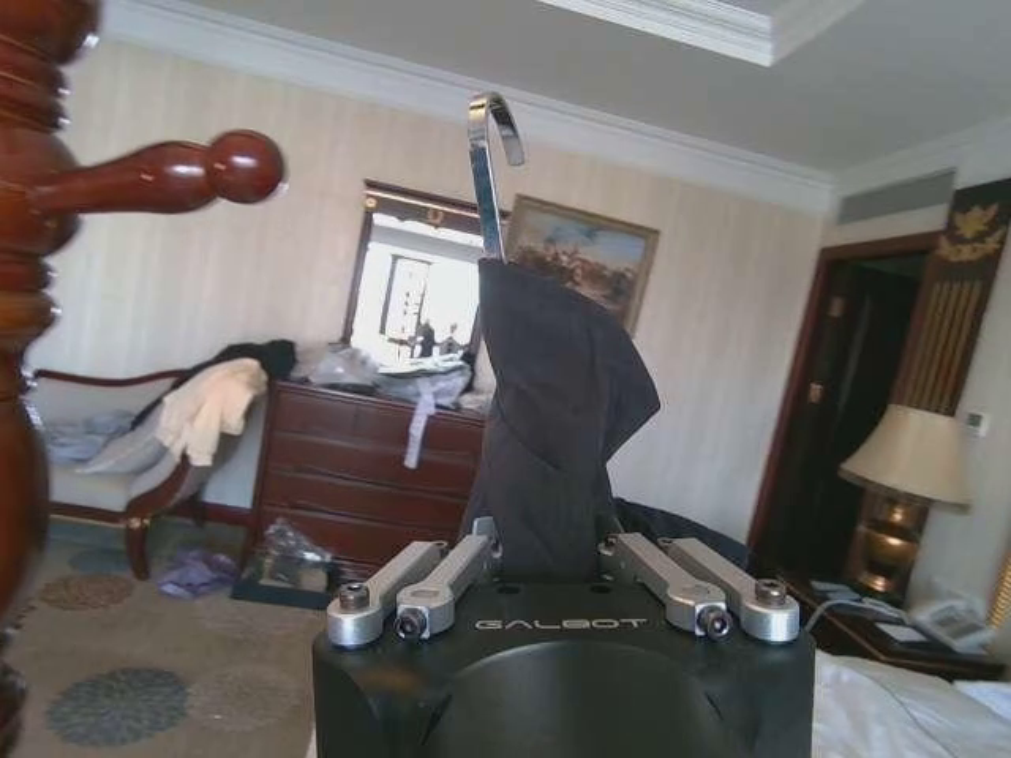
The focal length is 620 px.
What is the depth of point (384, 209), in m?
3.184
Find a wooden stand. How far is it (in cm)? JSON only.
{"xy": [174, 177], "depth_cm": 25.7}
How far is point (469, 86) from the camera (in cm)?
320.3
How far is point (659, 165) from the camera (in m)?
3.393
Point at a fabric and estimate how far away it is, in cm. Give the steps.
Position in the image: (206, 409)
Endpoints: (170, 449), (253, 361)
Span in the image = sqrt((253 - 170)^2 + (449 - 361)^2) = 121 px
True span: about 48.2 cm
Depth = focal length * true span / span in the image = 620 * 48.2 / 121 = 247.0 cm
